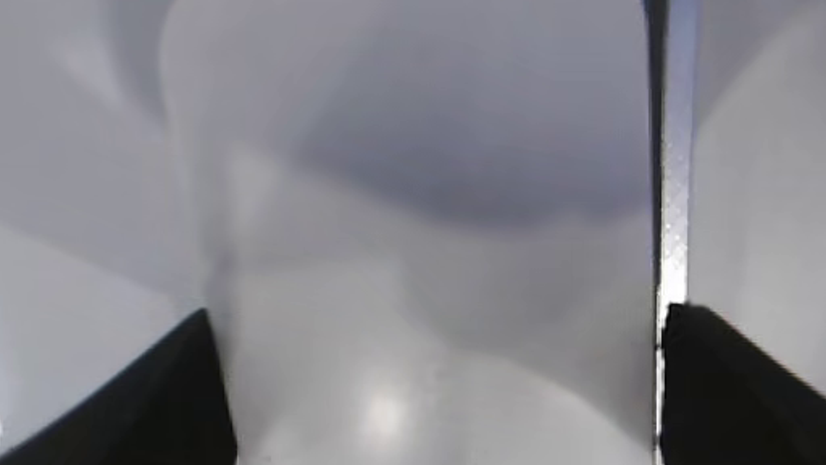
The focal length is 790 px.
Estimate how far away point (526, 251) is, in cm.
11.1
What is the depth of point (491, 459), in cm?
12.2
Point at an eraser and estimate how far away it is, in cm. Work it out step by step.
Position in the image: (421, 139)
Endpoints: (211, 274), (651, 259)
Size in the image = √((651 - 211)² + (274 - 259)²) = 440 px
Physical size ≈ 6.2 cm
Distance from the camera = focal length × physical size / size in the image = 790 × 6.2 / 440 = 11.1 cm
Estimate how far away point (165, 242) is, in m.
0.142
